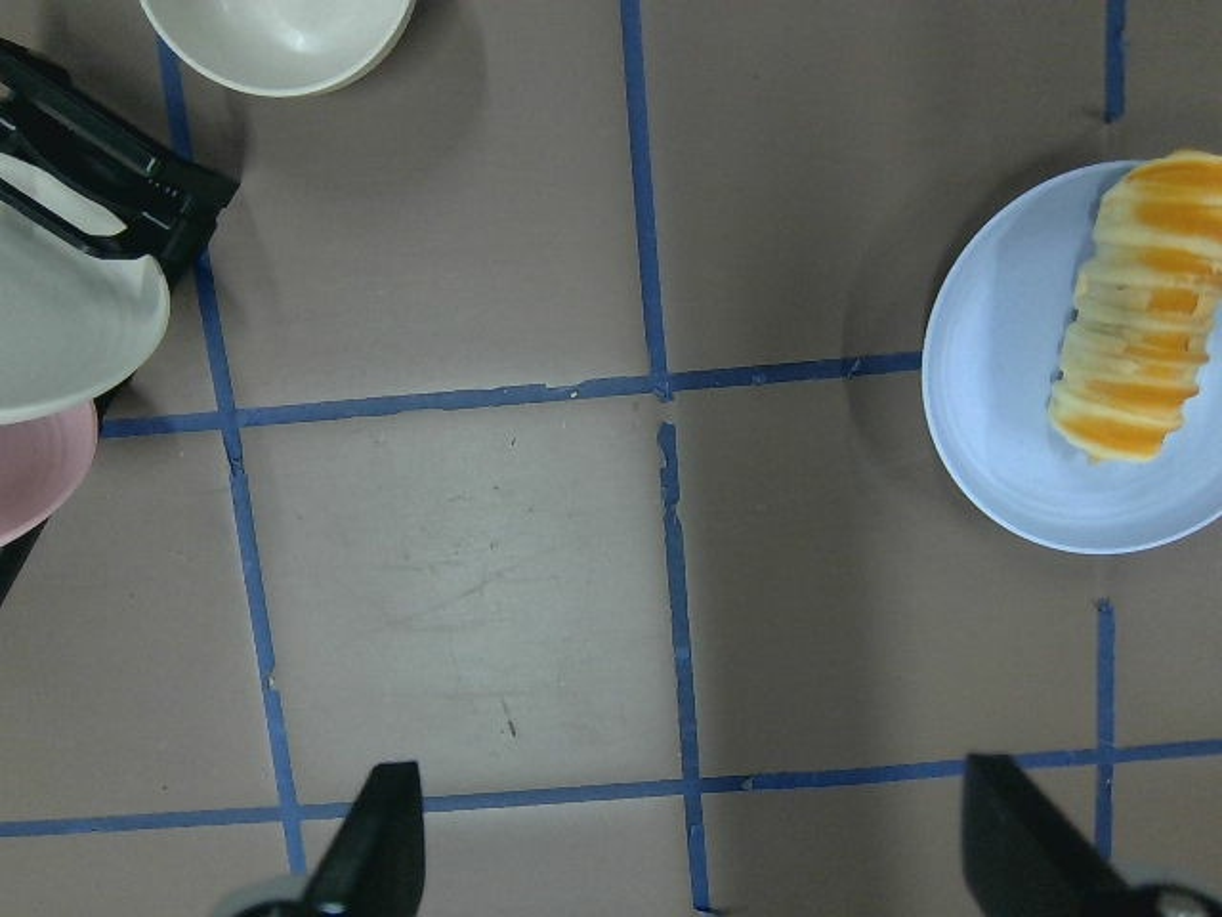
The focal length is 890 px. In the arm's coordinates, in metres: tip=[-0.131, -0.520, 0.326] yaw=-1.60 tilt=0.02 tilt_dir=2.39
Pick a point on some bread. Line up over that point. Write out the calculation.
Bread: at (1148, 291)
Where the gripper would land: (650, 488)
Error right in the picture ≈ 0.236 m
Error up in the picture ≈ 0.099 m
Picture right, in the arm's axes = (cos(yaw), sin(yaw)) = (cos(-1.60), sin(-1.60)) = (-0.029, -1.000)
Picture up, in the arm's axes = (-sin(yaw), cos(yaw)) = (1.000, -0.029)
Move = error right · picture right + error up · picture up = 0.236 · (-0.029, -1.000) + 0.099 · (1.000, -0.029) = (0.092, -0.239) m
Target = tip + move = (-0.131, -0.520) + (0.092, -0.239) = (-0.039, -0.759) m
Length of the move = √(0.092² + (-0.239)²) = 0.256 m
Lined up before the move (within 0.02 m)? 0.256 ≥ 0.02, so no
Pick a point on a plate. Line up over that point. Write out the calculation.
Plate: at (1003, 306)
Where the gripper would land: (650, 488)
Error right in the picture ≈ 0.187 m
Error up in the picture ≈ 0.096 m
Picture right, in the arm's axes = (cos(yaw), sin(yaw)) = (cos(-1.60), sin(-1.60)) = (-0.029, -1.000)
Picture up, in the arm's axes = (-sin(yaw), cos(yaw)) = (1.000, -0.029)
Move = error right · picture right + error up · picture up = 0.187 · (-0.029, -1.000) + 0.096 · (1.000, -0.029) = (0.091, -0.190) m
Target = tip + move = (-0.131, -0.520) + (0.091, -0.190) = (-0.040, -0.710) m
Length of the move = √(0.091² + (-0.190)²) = 0.211 m
Lined up before the move (within 0.02 m)? 0.211 ≥ 0.02, so no
